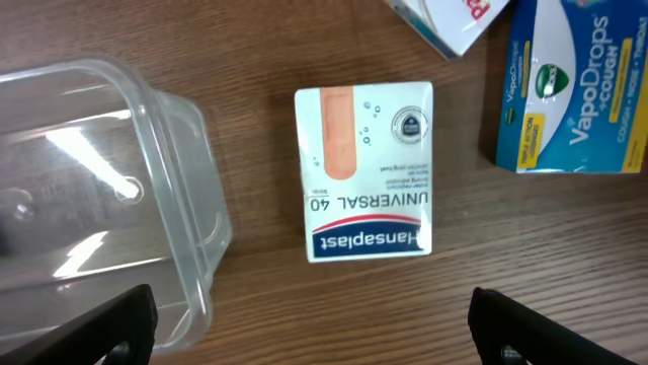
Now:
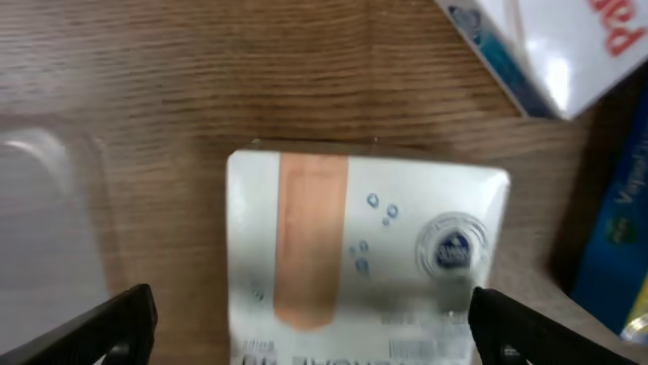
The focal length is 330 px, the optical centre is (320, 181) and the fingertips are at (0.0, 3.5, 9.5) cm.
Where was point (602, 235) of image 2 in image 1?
[504, 122]
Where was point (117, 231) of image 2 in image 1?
[226, 158]
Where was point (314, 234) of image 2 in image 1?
[340, 125]
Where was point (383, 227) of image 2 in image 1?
[374, 118]
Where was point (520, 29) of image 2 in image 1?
[428, 13]
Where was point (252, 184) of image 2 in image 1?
[307, 104]
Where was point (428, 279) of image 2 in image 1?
[401, 142]
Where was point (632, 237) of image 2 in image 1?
[514, 117]
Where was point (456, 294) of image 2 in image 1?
[417, 149]
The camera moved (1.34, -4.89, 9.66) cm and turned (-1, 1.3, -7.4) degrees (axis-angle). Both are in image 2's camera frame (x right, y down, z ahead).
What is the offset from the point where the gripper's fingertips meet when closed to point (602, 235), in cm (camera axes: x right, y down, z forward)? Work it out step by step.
In image 1: (504, 122)
Lens distortion: small
Corrected for the turn = (504, 122) rotated by (1, -1.3, 7.4) degrees = (501, 140)
Shift in x = 501 − 602 = -101 px
Pixels from centre = 501 − 320 = 181 px
Depth = (focal length × move right − pixels from centre × move ahead) ÷ shift = (330 × 1.34 − 181 × 9.66) ÷ (-101) = (442.2 − 1748.46) ÷ (-101) = -1306.26 ÷ (-101) = 12.9 cm
Right of the camera ≈ 11.2 cm
Down from the camera ≈ 2.2 cm
From the fingertips = (right, down, depth) − fingertips = (11.2, 2.2, 12.9) − (0.0, 3.5, 9.5) = (11.2, -1.3, 3.4) cm
Between the fingers? no
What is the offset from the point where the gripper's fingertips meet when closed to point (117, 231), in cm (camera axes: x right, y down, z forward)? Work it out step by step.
In image 1: (226, 158)
Lens distortion: small
Corrected for the turn = (226, 158) rotated by (1, -1.3, 7.4) degrees = (222, 140)
Shift in x = 222 − 117 = 105 px
Pixels from centre = 222 − 320 = -98 px
Depth = (focal length × move right − pixels from centre × move ahead) ÷ shift = (330 × 1.34 − (-98) × 9.66) ÷ 105 = (442.2 − (-946.68)) ÷ 105 = 1388.88 ÷ 105 = 13.2 cm
Right of the camera = (x − centre x) × depth ÷ focal length = (117 − 320) × 13.2 ÷ 330 = -8.1 cm
Down from the camera = (y − centre y) × depth ÷ focal length = (231 − 181) × 13.2 ÷ 330 = 2.0 cm
From the fingertips = (right, down, depth) − fingertips = (-8.1, 2.0, 13.2) − (0.0, 3.5, 9.5) = (-8.1, -1.5, 3.7) cm
Between the fingers? no
